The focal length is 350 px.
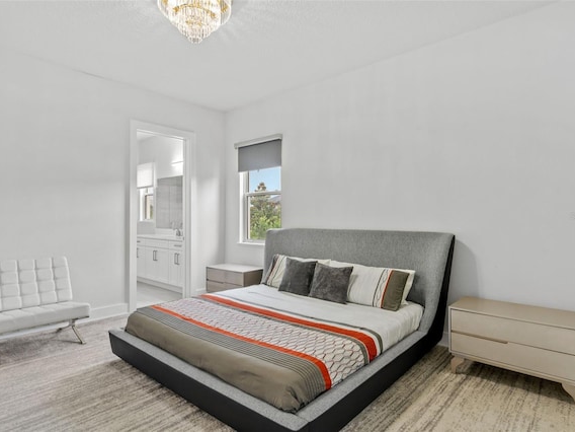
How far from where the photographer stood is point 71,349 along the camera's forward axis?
3.11 meters

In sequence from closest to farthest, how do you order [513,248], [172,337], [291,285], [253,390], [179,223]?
[253,390], [172,337], [513,248], [291,285], [179,223]

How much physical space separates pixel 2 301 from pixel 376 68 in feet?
13.9

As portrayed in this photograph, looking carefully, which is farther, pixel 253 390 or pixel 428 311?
pixel 428 311

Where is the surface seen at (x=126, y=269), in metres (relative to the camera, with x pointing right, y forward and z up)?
(-1.97, 4.22, -0.65)

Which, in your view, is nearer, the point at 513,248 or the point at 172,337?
the point at 172,337

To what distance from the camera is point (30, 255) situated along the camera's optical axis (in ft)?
11.5

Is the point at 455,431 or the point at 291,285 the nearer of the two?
the point at 455,431

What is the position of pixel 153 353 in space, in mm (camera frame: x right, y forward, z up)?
(-938, 2422, -958)

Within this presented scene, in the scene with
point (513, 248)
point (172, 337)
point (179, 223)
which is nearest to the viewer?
point (172, 337)

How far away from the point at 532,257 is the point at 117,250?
4215 mm

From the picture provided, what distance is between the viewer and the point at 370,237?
3.56m

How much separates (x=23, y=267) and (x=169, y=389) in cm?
211

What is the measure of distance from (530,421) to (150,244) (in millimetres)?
5468

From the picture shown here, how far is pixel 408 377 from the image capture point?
8.52 ft

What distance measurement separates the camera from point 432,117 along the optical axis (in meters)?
3.34

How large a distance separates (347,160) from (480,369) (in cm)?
233

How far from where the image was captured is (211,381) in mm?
2013

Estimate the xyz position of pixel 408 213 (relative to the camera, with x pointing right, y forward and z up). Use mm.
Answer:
(1197, 3473, 25)

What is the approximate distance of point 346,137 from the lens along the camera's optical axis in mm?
3946

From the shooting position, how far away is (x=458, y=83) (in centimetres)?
320

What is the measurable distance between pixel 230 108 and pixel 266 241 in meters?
2.12

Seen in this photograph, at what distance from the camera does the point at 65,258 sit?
11.9 ft
